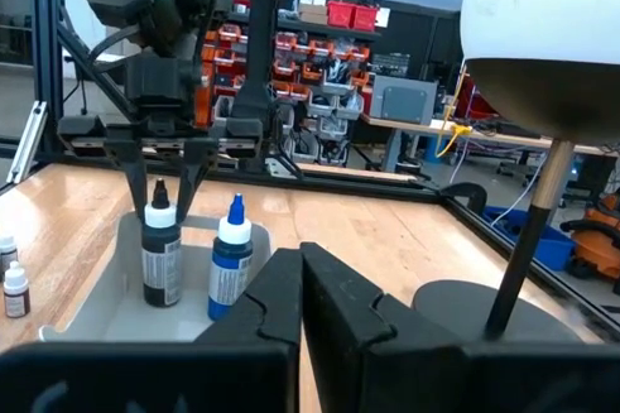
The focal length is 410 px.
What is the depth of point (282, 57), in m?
2.194
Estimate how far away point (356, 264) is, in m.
0.511
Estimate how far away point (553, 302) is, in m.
0.477
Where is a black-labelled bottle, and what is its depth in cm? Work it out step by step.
Location: (160, 229)
Edges: (159, 180), (163, 306)
Size in the image = √((163 − 159)² + (306 − 180)²) = 126 px
True size ≈ 11.6 cm
Depth = focal length × true size / size in the image = 410 × 11.6 / 126 = 37.7 cm
